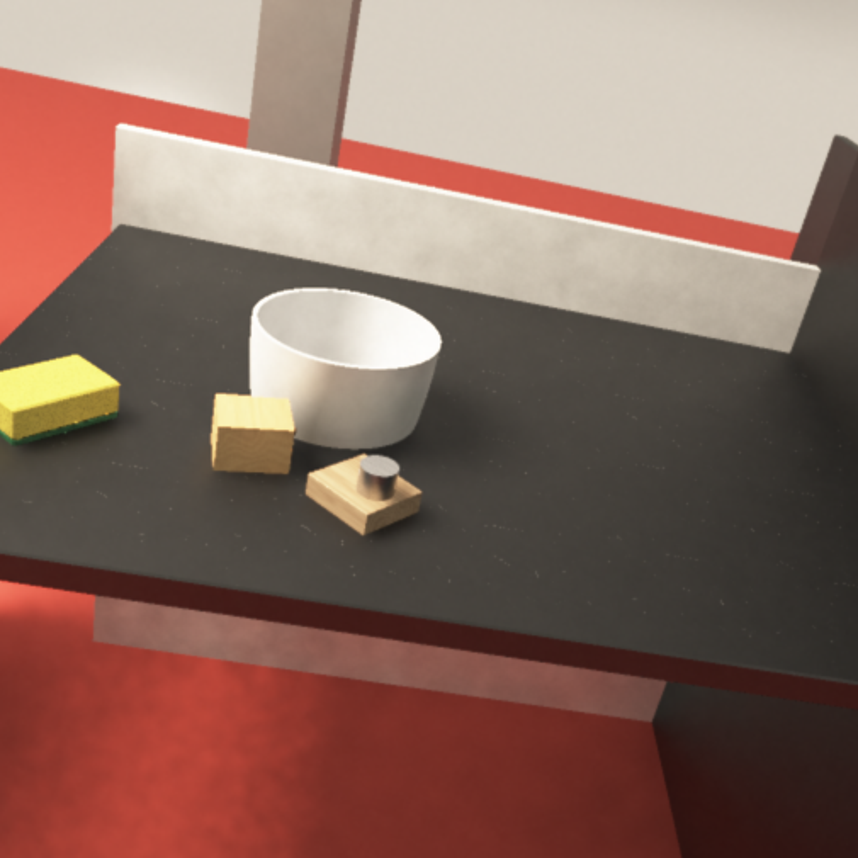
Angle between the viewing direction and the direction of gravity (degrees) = 62
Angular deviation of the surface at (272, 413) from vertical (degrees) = 90
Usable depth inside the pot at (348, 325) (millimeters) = 91
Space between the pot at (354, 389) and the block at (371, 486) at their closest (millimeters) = 42
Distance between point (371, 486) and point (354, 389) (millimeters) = 123
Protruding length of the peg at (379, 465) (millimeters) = 26
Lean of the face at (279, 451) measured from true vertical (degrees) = 0
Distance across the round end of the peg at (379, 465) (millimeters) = 35
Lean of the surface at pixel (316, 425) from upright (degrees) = 7
